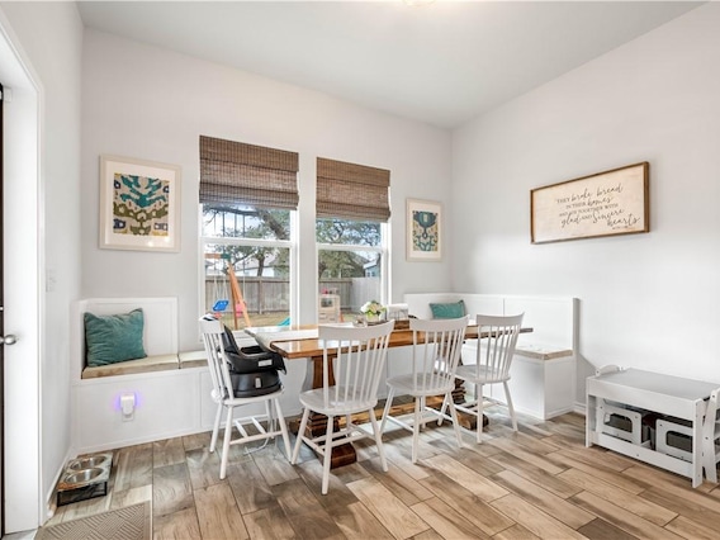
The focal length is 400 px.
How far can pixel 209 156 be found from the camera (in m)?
3.41

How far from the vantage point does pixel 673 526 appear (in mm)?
1763

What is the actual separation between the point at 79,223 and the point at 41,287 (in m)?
1.21

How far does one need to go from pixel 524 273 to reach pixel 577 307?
0.62 meters

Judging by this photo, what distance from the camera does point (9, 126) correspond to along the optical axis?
1.84 m

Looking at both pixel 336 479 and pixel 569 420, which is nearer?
pixel 336 479

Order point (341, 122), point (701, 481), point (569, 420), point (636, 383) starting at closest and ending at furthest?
point (701, 481)
point (636, 383)
point (569, 420)
point (341, 122)

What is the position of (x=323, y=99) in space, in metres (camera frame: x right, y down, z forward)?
(-0.35, -1.67, 3.93)

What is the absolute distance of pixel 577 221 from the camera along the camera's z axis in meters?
3.33

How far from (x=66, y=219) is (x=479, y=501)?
2.85m

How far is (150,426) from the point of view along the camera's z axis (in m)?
2.81

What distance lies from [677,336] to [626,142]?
149 centimetres

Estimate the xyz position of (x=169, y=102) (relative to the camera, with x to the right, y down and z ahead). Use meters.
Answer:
(-1.52, -1.34, 3.26)

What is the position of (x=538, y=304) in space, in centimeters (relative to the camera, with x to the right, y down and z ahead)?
(165, 32, 363)

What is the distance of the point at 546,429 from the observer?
294cm

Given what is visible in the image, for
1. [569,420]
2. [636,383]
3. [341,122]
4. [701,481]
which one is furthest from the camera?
[341,122]

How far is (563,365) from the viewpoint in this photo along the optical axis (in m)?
3.27

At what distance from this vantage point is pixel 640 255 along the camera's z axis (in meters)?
2.91

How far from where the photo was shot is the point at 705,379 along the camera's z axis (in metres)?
2.55

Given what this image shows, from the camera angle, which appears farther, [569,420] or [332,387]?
[569,420]

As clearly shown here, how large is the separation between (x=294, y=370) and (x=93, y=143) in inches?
90.4

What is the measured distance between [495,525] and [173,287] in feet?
9.02
